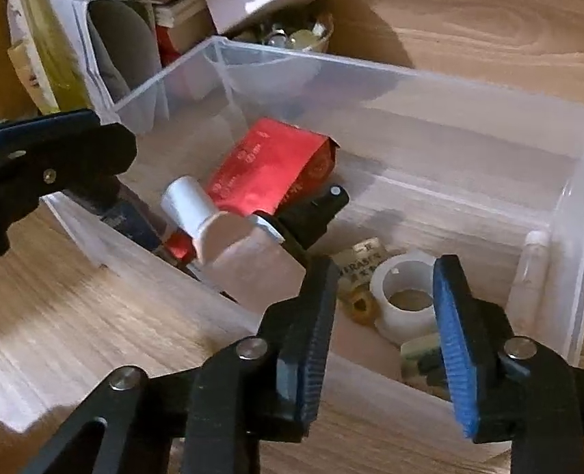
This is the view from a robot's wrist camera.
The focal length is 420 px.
Quick one: depth of the spot at pixel (343,268) (centimetres)? Return JSON.
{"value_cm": 20.9}
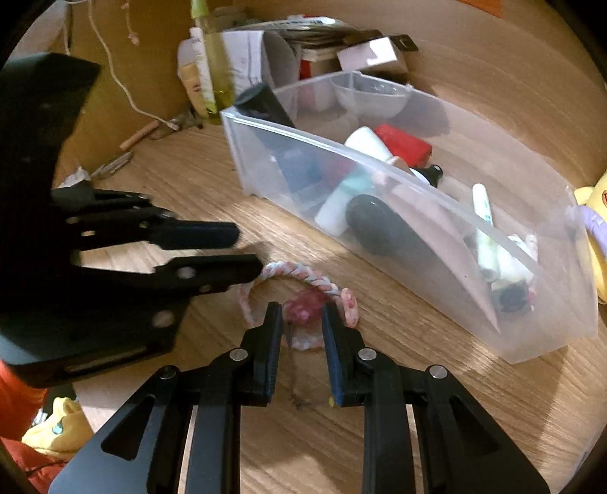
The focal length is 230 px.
Quick one: depth of the spot at pixel (140,266) (centimetres)? Return JSON.
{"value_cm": 15.9}
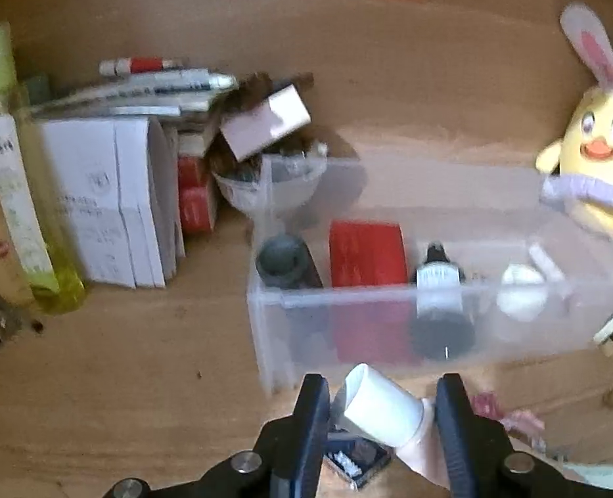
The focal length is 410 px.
Quick one: depth of the spot at pixel (609,69) (centimetres)? Return JSON.
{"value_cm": 33.6}
